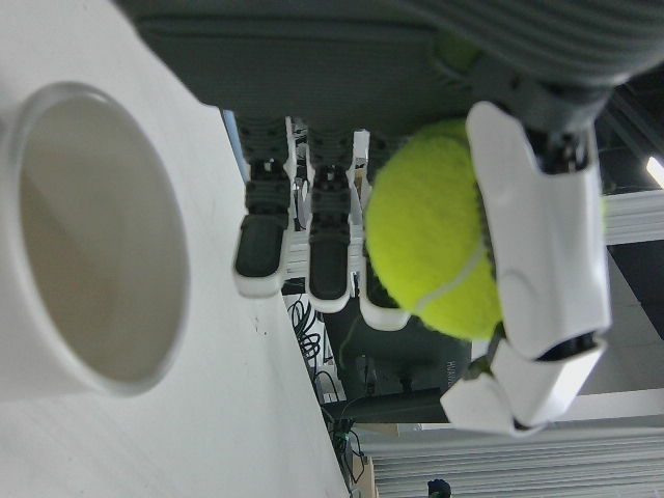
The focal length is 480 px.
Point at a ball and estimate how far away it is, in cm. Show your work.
Location: (422, 218)
Edge pixels: (410, 140), (442, 332)
Span in pixels = sqrt((442 - 410)**2 + (332 - 140)**2) = 195 px
Real span ~ 4.7 cm
Distance from the camera = focal length * real span / span in pixels = 480 * 4.7 / 195 = 11.6 cm
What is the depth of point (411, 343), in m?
1.083
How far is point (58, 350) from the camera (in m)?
0.110
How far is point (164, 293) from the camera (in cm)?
18.3
